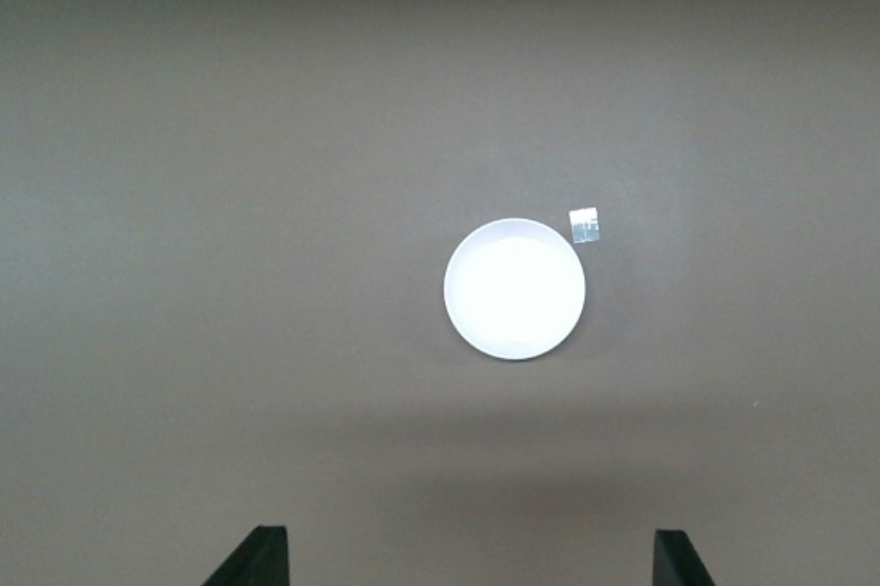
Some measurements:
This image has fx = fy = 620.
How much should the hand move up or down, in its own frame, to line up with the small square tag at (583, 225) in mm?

up by 100

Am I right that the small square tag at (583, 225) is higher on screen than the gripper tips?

yes

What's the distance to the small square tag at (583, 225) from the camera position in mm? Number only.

560

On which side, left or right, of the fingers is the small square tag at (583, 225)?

right

